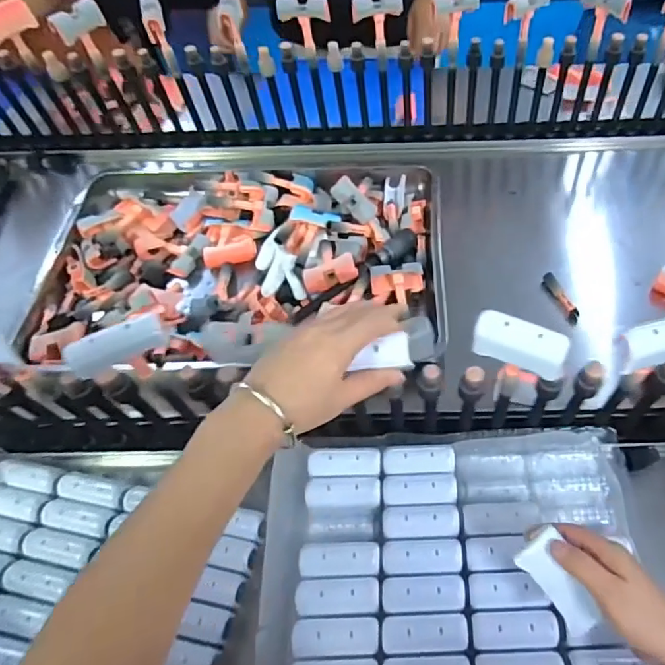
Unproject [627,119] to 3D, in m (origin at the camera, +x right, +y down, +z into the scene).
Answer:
(0.546, -0.393, 0.877)

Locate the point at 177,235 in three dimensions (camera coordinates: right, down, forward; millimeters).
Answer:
(-239, -158, 895)

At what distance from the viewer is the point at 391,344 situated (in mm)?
402

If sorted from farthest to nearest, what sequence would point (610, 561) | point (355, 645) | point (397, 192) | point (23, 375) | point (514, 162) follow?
point (514, 162), point (397, 192), point (23, 375), point (355, 645), point (610, 561)

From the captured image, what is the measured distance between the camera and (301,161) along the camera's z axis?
1045 millimetres

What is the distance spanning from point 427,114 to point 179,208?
0.455 m

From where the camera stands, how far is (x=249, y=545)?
57.3cm

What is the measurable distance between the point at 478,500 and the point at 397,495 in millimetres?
88

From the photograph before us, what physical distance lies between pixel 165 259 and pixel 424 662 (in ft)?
2.203

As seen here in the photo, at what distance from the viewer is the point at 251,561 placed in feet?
1.854

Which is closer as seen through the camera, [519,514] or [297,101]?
[519,514]

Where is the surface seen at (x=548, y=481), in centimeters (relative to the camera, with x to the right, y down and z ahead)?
(23.6, 16.0, 54.1)

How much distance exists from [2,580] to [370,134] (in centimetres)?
82.8

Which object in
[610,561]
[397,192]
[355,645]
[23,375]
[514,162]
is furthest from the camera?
[514,162]

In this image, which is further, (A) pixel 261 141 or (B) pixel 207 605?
(A) pixel 261 141

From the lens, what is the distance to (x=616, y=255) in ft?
3.531

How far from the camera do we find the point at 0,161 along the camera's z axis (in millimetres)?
1059

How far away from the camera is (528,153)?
0.981 meters

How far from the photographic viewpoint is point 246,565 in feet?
1.850

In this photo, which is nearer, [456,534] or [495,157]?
[456,534]

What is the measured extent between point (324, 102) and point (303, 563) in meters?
0.746

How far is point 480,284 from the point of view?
108.4 centimetres

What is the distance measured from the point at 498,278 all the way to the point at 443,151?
0.933 ft
